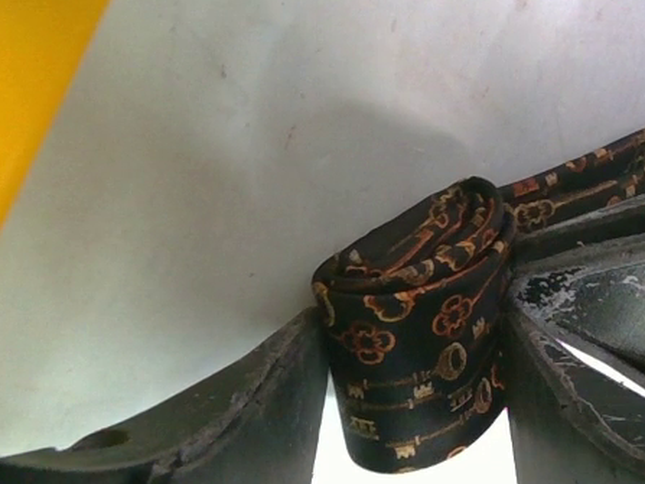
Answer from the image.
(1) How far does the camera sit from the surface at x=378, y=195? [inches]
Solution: 6.1 inches
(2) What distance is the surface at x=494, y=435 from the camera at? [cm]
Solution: 19.3 centimeters
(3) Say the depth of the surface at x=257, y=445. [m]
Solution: 0.092 meters
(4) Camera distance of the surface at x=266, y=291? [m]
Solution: 0.148 meters
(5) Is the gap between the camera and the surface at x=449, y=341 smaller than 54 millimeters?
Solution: No
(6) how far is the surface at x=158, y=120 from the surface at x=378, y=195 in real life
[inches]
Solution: 2.1 inches
